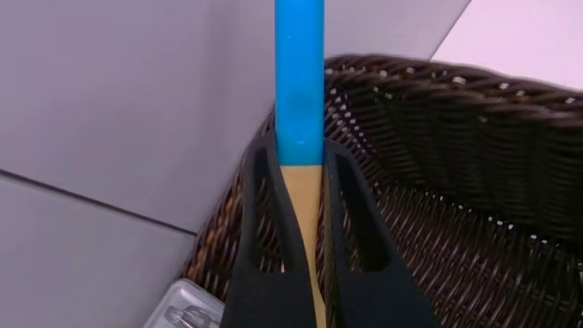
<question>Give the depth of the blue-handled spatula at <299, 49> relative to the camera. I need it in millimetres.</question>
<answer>Its depth is about 116 millimetres.</answer>
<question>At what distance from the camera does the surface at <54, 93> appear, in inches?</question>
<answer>The camera is 5.8 inches from the surface at <54, 93>.</answer>
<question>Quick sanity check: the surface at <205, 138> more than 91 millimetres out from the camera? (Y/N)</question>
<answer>Y</answer>
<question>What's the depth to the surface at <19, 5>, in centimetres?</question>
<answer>Somewhere near 12.8 centimetres.</answer>
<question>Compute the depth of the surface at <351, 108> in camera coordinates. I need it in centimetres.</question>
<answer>Maybe 22.5 centimetres.</answer>
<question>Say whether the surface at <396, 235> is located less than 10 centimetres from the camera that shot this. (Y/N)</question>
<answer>N</answer>
